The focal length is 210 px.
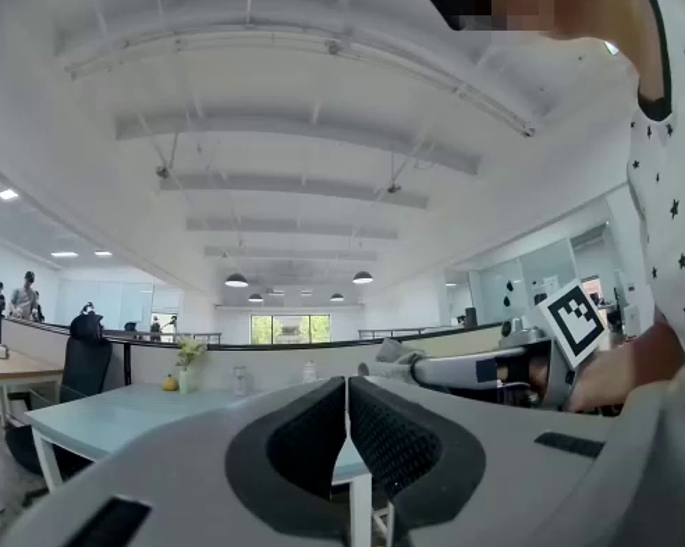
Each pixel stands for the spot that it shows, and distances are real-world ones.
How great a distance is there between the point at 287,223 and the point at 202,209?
79.96 inches

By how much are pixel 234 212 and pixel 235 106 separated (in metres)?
2.71

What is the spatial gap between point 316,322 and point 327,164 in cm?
405.8

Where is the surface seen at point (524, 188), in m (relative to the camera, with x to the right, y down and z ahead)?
(2.779, -1.307, 2.494)

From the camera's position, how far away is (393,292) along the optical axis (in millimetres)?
5755

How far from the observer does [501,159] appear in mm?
2825

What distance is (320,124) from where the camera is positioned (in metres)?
2.50

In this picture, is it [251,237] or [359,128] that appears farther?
[251,237]

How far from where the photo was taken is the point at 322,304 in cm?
620.8

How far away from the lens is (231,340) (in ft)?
17.65

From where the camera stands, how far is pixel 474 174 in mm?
3167

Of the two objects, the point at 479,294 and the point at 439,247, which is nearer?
the point at 439,247

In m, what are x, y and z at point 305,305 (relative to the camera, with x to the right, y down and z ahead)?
(-1.091, 0.949, 6.114)

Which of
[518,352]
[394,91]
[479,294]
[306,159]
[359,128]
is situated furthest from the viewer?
[479,294]

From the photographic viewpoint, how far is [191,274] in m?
4.79

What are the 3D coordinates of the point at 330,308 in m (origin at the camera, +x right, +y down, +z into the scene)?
(-0.344, 1.016, 6.048)

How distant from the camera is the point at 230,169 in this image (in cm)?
323.5

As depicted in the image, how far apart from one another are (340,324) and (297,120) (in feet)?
16.29

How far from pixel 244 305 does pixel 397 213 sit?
494.5 centimetres

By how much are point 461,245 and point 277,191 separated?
11.984ft

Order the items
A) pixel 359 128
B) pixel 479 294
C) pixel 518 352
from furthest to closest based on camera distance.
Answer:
pixel 479 294 > pixel 359 128 > pixel 518 352

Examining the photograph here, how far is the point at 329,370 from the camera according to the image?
123.3 cm

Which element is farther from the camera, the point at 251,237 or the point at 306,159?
the point at 251,237
